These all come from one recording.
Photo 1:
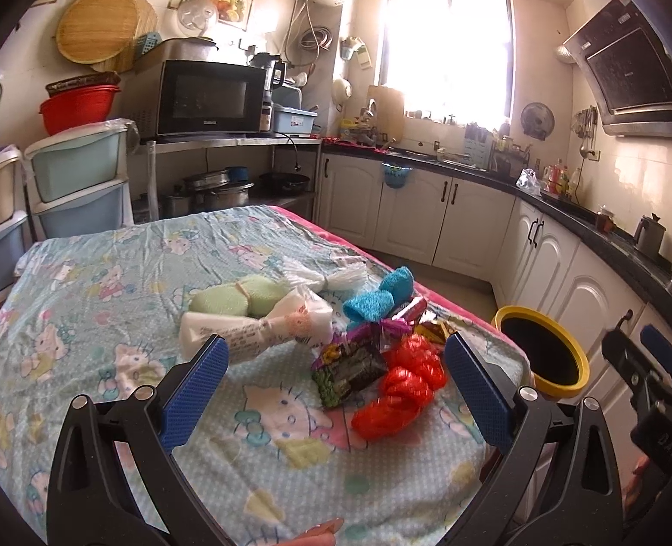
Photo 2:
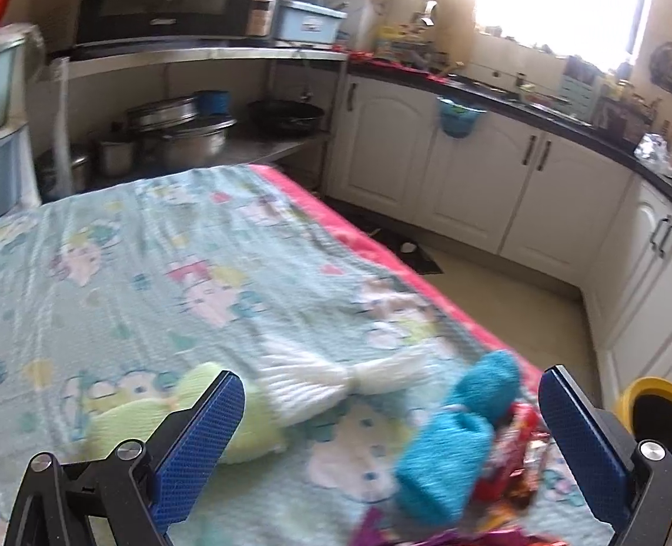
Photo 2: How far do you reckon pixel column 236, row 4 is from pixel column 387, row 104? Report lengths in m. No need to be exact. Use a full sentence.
The actual distance between pixel column 236, row 4 and pixel column 387, row 104 is close to 0.89m.
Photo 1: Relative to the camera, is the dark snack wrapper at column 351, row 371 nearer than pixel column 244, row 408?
no
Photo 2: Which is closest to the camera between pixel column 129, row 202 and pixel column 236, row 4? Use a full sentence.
Of pixel column 129, row 202 and pixel column 236, row 4, the one in front from the camera's view is pixel column 129, row 202.
